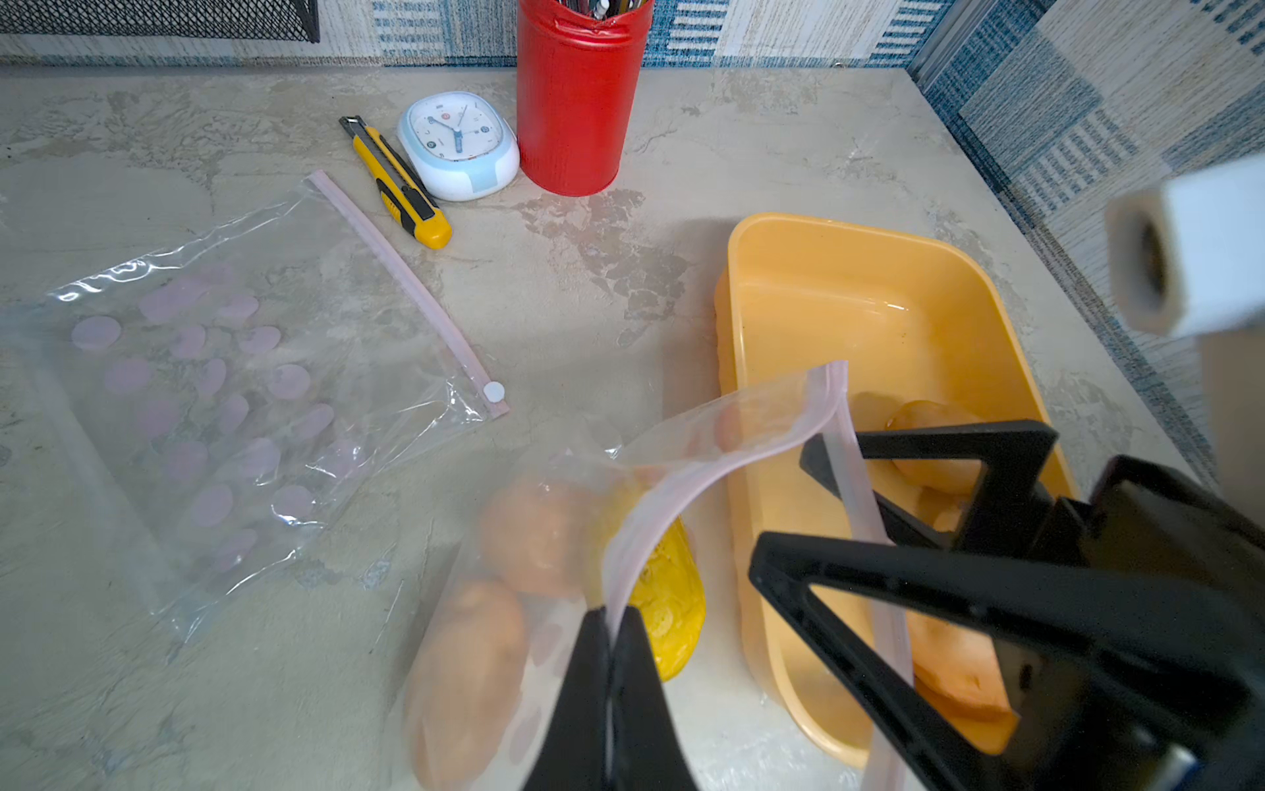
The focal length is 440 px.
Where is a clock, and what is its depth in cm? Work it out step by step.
Position in the image: (458, 141)
Endpoints: (435, 94), (485, 194)
Apparent span = sqrt((485 - 435)^2 + (194 - 94)^2) = 112 px
Actual span ≈ 10.5 cm
Depth = focal length * actual span / apparent span = 440 * 10.5 / 112 = 41.2 cm
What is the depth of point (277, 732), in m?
0.246
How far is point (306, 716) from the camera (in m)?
0.250
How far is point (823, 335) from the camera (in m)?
0.422
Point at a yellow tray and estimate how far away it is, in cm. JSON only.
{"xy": [885, 300], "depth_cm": 43.9}
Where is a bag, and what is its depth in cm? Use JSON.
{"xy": [257, 364], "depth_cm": 32.2}
